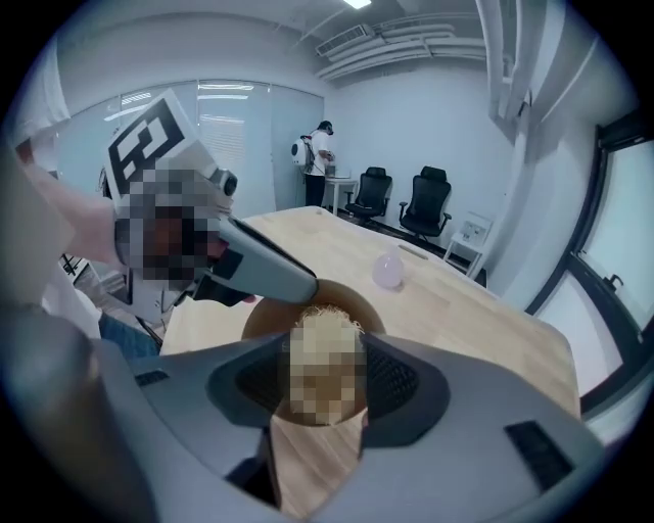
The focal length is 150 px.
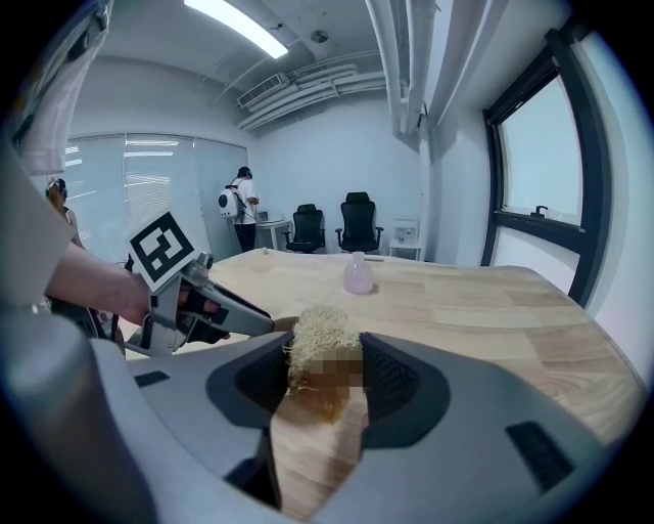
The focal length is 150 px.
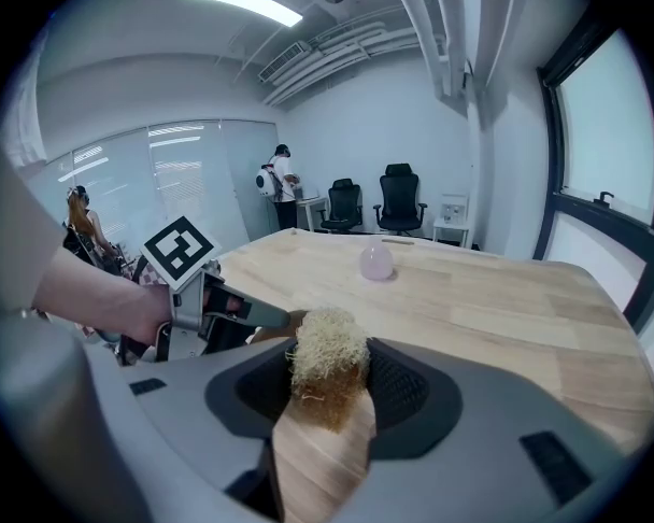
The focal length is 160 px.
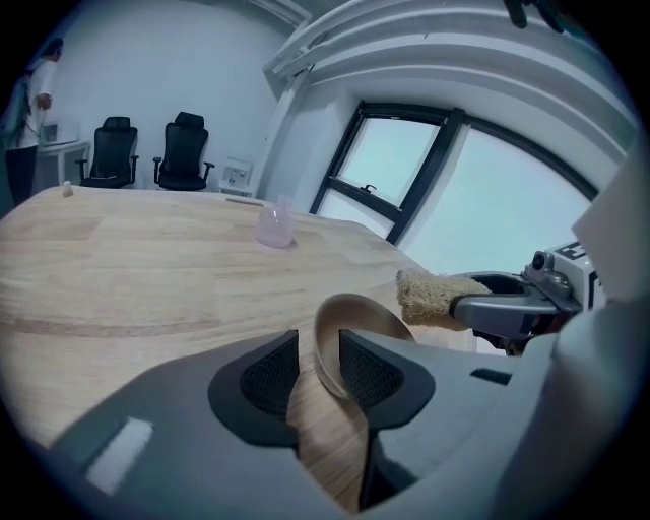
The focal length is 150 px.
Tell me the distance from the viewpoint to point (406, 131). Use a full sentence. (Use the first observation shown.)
The estimated depth of point (406, 131) from the camera is 1.712 metres.
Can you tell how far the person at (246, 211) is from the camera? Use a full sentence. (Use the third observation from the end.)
The distance between the lens and the person at (246, 211) is 1.990 metres.
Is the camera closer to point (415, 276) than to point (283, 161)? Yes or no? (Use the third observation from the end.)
yes
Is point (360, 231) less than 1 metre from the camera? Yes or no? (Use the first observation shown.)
yes
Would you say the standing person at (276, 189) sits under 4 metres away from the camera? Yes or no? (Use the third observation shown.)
yes
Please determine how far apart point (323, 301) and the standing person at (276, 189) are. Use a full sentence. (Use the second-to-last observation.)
The distance of point (323, 301) from the standing person at (276, 189) is about 2.277 metres.
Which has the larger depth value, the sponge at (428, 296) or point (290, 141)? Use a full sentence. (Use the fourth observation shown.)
Depth comparison of the sponge at (428, 296) and point (290, 141): the farther is point (290, 141).
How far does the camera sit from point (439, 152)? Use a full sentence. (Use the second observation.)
The camera sees point (439, 152) at a depth of 1.406 metres.
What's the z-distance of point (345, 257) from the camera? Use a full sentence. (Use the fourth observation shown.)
Looking through the camera, point (345, 257) is about 0.381 metres away.
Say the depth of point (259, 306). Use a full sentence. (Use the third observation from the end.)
The picture puts point (259, 306) at a depth of 0.329 metres.
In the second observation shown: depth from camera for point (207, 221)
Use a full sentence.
The range from the camera to point (207, 221) is 2.080 metres.
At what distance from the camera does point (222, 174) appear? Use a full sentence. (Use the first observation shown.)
Point (222, 174) has a depth from the camera of 0.105 metres.
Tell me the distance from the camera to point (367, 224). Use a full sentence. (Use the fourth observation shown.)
The distance between the lens and point (367, 224) is 1.252 metres.
